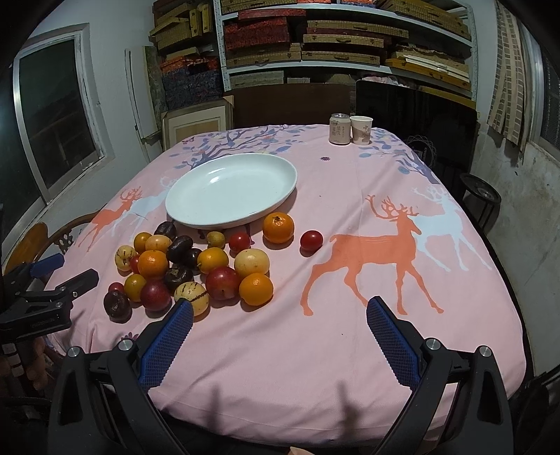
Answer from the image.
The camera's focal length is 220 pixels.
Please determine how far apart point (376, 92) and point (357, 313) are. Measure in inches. 55.8 inches.
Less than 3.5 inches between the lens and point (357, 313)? No.
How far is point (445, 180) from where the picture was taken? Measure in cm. 127.6 centimeters.
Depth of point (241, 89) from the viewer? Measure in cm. 126.4 centimeters.
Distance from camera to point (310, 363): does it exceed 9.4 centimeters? Yes.
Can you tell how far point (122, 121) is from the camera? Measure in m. 1.083 meters.
